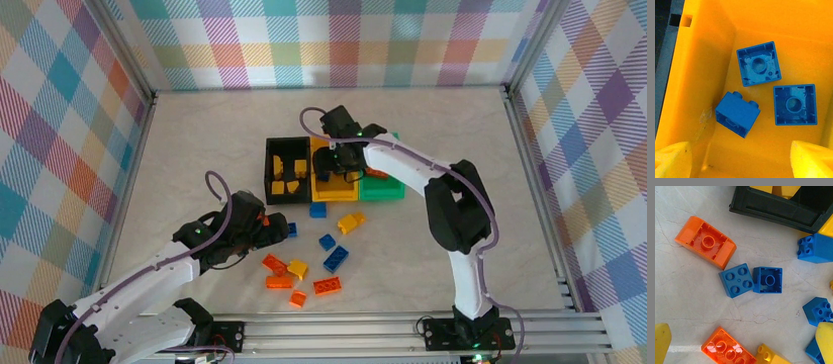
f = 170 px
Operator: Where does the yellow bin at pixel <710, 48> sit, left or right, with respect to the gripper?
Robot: left
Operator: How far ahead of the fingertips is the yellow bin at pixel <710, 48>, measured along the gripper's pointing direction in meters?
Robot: 0.047 m
